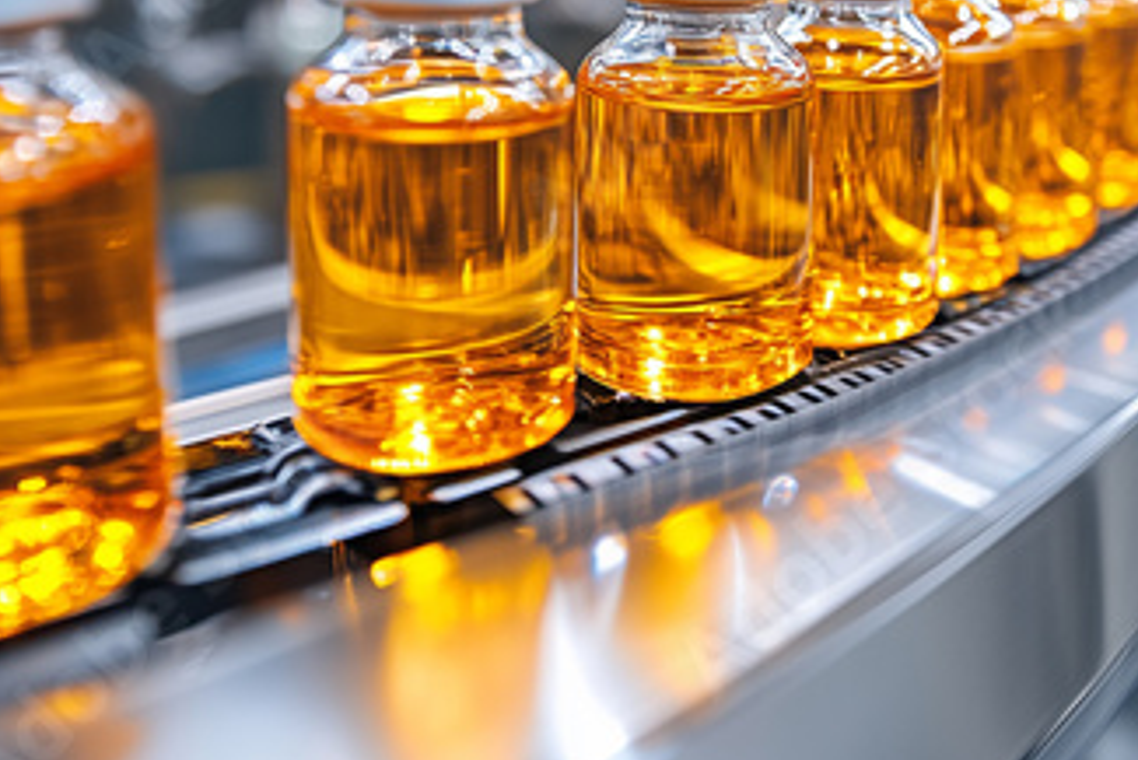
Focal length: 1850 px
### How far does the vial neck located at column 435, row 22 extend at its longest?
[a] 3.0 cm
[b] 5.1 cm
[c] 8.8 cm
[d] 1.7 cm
[d]

